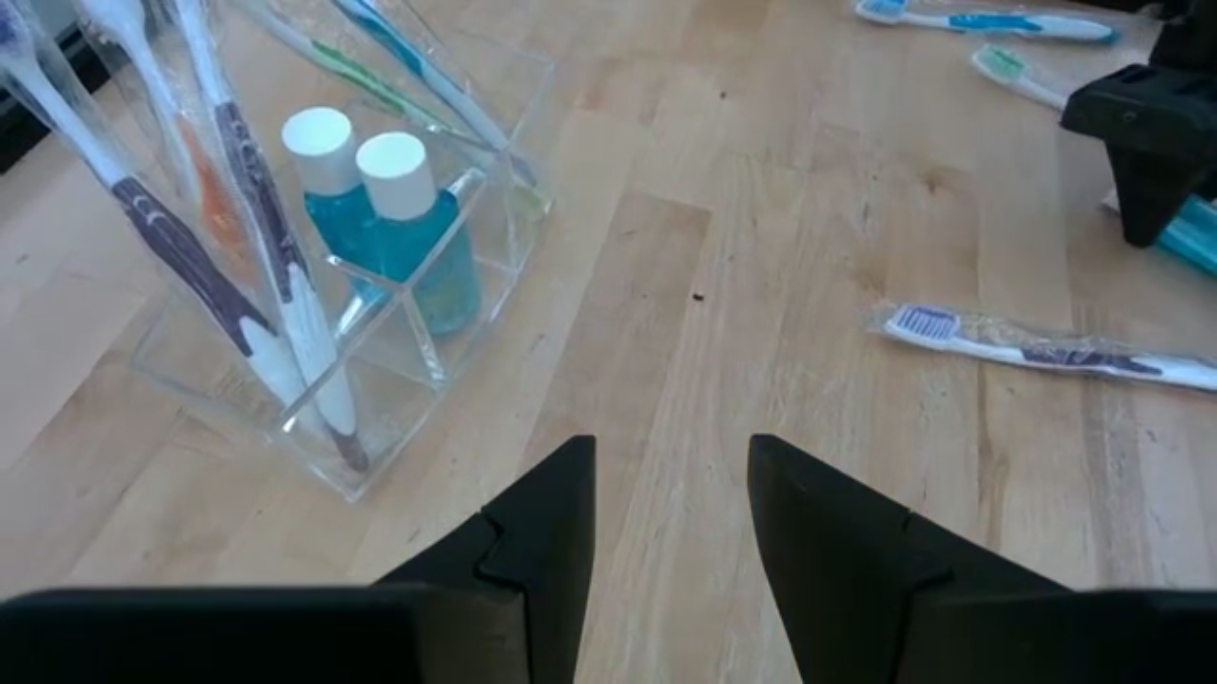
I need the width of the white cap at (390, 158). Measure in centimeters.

I'd say 2.1 cm.

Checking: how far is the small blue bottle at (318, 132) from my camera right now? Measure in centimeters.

The depth is 20.2 cm.

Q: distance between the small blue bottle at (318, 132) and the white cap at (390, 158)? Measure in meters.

Roughly 0.027 m.

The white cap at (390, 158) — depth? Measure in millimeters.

Close to 198 mm.

